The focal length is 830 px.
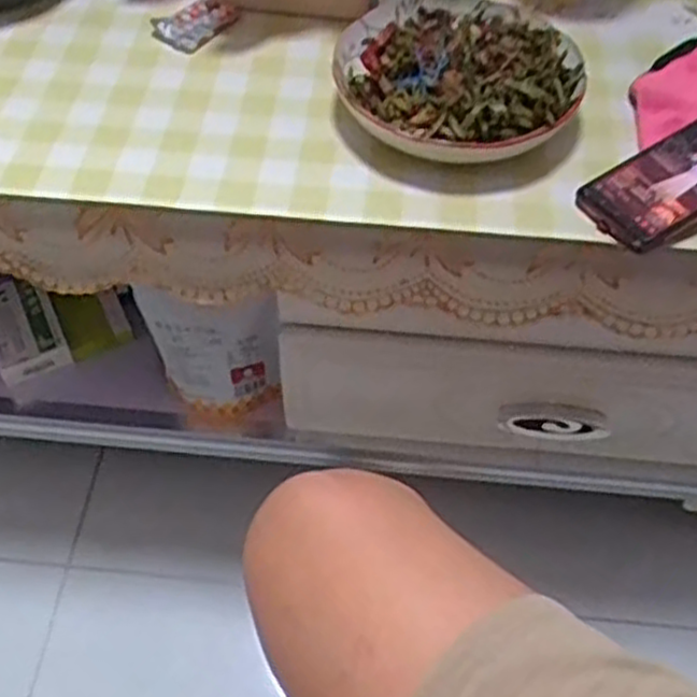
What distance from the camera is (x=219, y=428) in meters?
0.963

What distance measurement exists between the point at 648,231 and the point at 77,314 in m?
0.683

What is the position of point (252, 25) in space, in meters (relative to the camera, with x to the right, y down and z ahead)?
(-0.093, -0.313, 0.800)

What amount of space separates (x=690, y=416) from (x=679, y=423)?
14 millimetres

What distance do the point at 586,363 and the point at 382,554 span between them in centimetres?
37.3

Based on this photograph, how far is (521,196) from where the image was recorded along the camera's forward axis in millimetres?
662

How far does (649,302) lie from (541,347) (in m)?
0.115

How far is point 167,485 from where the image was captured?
104.5 centimetres

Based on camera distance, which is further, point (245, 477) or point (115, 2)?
point (245, 477)

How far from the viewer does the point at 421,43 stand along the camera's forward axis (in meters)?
0.736

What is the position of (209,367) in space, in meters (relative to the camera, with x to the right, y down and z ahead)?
(-0.152, 0.020, 0.896)

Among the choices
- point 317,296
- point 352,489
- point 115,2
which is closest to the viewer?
point 352,489

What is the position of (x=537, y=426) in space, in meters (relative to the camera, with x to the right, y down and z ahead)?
(0.196, 0.081, 0.861)

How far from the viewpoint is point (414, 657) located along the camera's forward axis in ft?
1.462

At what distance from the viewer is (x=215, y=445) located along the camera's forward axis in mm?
1010

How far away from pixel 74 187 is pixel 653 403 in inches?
22.93

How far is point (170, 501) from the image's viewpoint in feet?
3.434

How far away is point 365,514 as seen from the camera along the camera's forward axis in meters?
0.507

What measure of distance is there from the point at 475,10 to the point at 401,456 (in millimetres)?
476

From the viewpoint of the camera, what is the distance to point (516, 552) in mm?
983

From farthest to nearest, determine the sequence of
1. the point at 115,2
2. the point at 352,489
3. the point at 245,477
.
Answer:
the point at 245,477, the point at 115,2, the point at 352,489

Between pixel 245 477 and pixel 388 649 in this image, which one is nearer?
pixel 388 649

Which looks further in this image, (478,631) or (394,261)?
(394,261)
